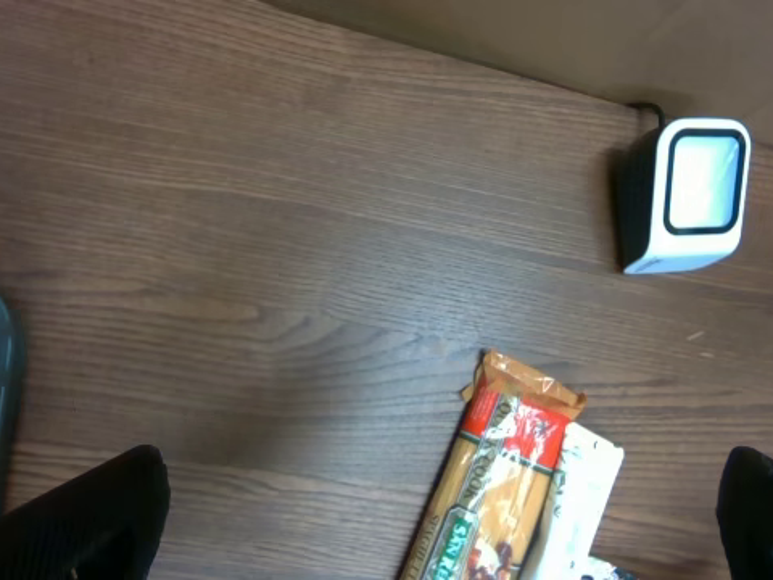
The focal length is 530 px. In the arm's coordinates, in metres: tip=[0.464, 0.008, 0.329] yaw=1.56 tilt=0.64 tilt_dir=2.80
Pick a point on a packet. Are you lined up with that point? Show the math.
Packet: at (482, 516)
Where the gripper would land if lowered straight down: (334, 394)
Gap right in the picture ≈ 0.113 m
Gap up in the picture ≈ -0.092 m
Picture right, in the arm's axes = (cos(yaw), sin(yaw)) = (cos(1.56), sin(1.56)) = (0.011, 1.000)
Picture up, in the arm's axes = (-sin(yaw), cos(yaw)) = (-1.000, 0.011)
Move = gap right · picture right + gap up · picture up = 0.113 · (0.011, 1.000) + (-0.092) · (-1.000, 0.011) = (0.093, 0.112) m
New position = tip + move = (0.464, 0.008) + (0.093, 0.112) = (0.557, 0.120) m
Length of the move = √(0.093² + 0.112²) = 0.146 m
Lined up (within 0.02 m)? 0.146 ≥ 0.02, so no
